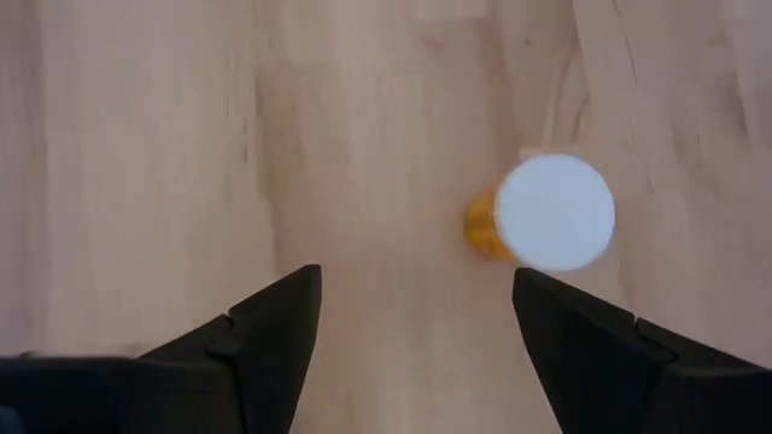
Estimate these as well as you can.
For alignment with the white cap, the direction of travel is right.
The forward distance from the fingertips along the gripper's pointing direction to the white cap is 4.4 cm.
